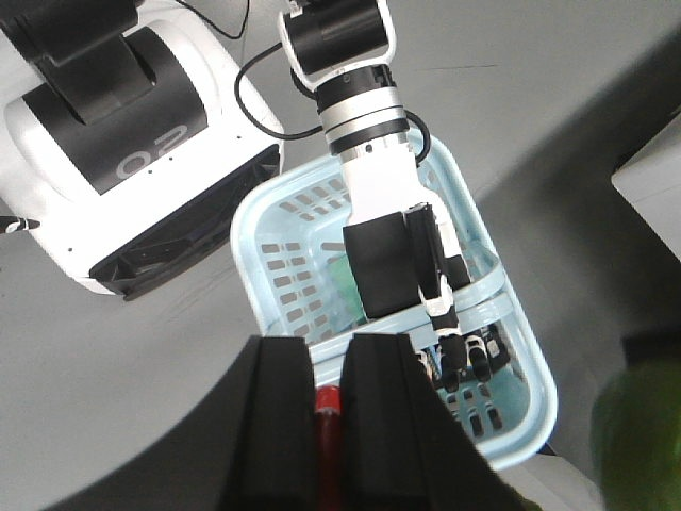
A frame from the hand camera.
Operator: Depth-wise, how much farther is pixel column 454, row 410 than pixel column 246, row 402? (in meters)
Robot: 0.473 m.
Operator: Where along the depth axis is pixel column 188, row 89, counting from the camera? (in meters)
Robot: 0.784 m.
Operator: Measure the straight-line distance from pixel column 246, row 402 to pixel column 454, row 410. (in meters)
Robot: 0.521 m.
